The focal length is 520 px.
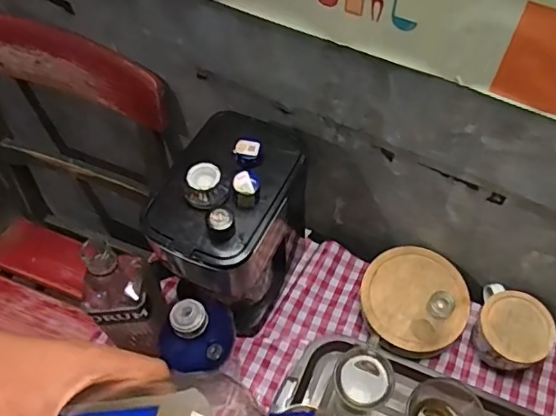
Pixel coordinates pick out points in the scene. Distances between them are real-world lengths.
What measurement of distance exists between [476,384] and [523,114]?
398mm

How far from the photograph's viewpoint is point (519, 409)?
684 mm

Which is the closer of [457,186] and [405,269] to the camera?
[457,186]

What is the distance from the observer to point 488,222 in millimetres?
653

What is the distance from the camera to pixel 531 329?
0.67 meters

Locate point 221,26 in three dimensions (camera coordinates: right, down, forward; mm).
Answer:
(-66, -217, 623)

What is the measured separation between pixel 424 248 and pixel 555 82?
353mm

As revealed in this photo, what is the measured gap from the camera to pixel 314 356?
718 mm

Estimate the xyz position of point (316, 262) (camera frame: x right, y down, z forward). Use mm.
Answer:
(60, 84, 799)

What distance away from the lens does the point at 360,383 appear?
2.207 feet

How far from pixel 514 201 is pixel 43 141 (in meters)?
0.91

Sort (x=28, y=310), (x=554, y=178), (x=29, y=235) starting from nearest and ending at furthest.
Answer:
1. (x=554, y=178)
2. (x=28, y=310)
3. (x=29, y=235)

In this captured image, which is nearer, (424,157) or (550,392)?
(424,157)

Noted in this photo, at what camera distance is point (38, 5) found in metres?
0.77

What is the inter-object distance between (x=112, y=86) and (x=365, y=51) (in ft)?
1.33

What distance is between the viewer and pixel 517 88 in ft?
1.58

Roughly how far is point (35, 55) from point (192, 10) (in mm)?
340

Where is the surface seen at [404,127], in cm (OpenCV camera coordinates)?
(14.9, -9.5, 60.0)

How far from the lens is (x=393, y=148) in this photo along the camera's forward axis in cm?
63.7

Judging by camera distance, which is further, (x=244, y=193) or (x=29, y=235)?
(x=29, y=235)

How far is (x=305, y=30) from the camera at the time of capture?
1.839ft

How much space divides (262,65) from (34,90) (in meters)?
0.59

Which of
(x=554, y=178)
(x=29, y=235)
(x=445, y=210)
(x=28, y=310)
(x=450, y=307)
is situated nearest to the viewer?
(x=554, y=178)
